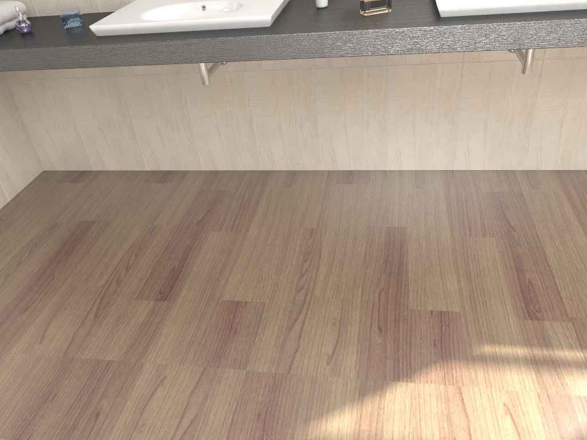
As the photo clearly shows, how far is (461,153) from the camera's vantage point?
7.51 feet

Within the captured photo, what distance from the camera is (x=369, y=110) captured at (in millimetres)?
2242

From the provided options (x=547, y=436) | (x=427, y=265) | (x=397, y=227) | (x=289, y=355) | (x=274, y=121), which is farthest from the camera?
(x=274, y=121)

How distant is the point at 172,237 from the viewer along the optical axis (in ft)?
6.94

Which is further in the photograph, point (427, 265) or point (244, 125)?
point (244, 125)

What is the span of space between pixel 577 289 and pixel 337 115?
119 cm

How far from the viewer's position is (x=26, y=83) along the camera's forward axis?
8.03 ft

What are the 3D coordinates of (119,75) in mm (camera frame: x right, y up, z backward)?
(-803, 666, -2347)

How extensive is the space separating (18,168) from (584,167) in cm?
268

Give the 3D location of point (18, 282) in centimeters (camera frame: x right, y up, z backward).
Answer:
(-106, -24, -197)

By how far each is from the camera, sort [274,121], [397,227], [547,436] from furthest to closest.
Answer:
1. [274,121]
2. [397,227]
3. [547,436]

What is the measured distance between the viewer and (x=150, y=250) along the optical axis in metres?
2.06

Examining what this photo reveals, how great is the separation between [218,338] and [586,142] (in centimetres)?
173

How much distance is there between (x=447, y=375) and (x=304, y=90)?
1.35m

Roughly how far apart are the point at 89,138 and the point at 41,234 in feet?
1.94

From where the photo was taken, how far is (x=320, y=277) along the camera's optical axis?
5.99 feet

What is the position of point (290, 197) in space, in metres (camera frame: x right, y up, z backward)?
(-0.01, 0.10, -2.28)

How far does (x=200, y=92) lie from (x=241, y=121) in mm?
224

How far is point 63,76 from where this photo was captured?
2394 mm

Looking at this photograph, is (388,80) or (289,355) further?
(388,80)

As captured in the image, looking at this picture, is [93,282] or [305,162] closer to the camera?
[93,282]

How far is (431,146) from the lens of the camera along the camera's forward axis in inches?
90.3

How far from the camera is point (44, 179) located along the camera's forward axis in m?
2.66
